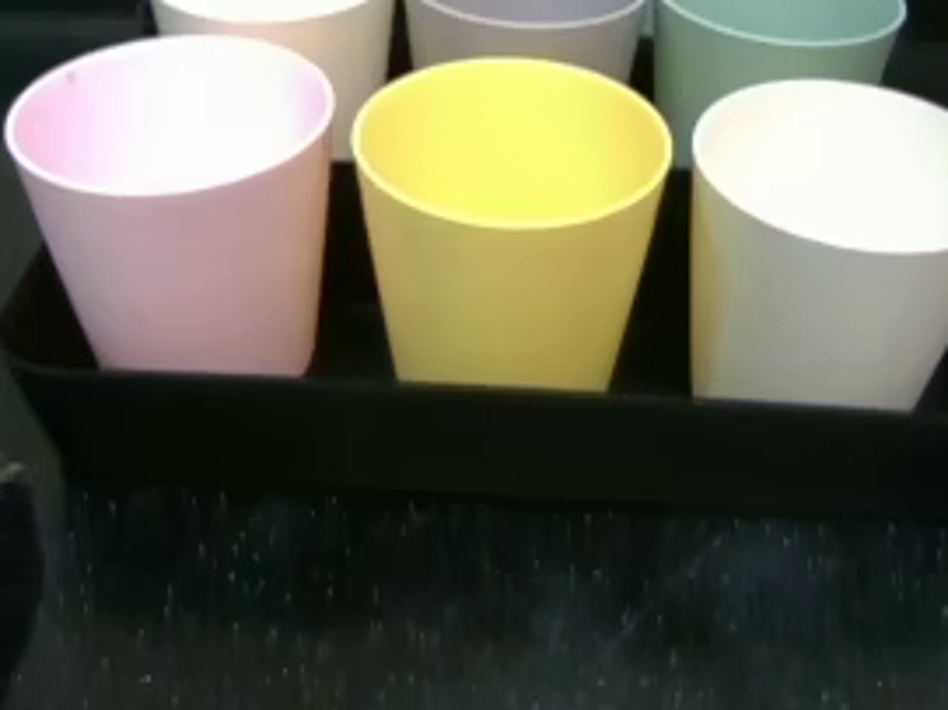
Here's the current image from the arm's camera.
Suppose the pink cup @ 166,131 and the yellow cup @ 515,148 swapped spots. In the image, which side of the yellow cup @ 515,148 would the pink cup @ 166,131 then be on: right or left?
Right.
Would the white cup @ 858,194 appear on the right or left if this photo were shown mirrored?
Left.
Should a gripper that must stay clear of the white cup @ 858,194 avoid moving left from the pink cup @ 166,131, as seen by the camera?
No.
